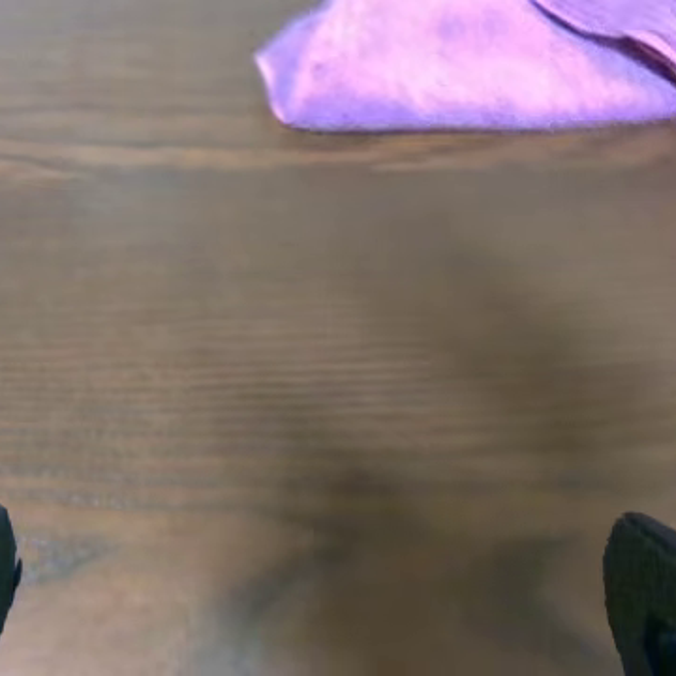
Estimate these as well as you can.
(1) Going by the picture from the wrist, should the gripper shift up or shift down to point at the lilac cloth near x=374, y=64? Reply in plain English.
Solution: Needs to go up.
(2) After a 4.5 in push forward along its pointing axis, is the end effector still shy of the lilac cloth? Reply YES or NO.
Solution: YES
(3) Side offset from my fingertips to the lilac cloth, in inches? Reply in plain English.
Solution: Roughly 1.3 in right for the lilac cloth.
